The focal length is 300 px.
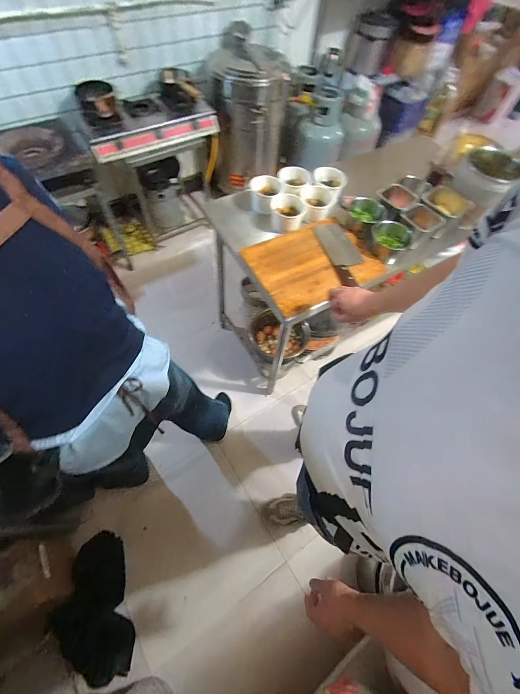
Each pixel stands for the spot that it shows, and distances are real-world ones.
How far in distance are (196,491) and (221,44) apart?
2537 millimetres

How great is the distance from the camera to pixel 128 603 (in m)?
1.199

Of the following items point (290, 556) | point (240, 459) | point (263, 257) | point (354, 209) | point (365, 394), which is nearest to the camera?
point (365, 394)

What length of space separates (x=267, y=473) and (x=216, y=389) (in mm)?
507

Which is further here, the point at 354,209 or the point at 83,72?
the point at 83,72

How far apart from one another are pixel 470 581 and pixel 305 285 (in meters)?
0.829

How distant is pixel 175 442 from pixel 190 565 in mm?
522

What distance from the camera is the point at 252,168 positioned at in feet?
7.479

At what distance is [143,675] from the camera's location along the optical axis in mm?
1085

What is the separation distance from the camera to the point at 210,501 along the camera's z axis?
1.413 m

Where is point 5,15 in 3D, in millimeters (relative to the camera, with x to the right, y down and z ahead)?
(-1089, -1420, 1280)

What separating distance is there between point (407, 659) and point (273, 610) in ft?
3.298

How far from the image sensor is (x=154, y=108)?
1682 millimetres

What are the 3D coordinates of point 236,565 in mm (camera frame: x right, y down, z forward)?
(-100, 947, 1295)

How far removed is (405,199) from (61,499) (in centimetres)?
178.0

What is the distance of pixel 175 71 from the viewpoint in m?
1.630

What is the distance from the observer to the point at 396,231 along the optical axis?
41.00 inches

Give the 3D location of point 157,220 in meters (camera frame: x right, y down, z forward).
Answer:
(-0.723, -0.894, 2.104)

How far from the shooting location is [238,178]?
7.546 ft

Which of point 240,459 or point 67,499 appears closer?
point 67,499

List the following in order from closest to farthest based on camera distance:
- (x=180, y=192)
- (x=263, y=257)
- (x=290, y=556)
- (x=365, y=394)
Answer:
(x=365, y=394), (x=263, y=257), (x=290, y=556), (x=180, y=192)

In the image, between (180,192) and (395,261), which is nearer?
(395,261)

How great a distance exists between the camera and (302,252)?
3.344 ft
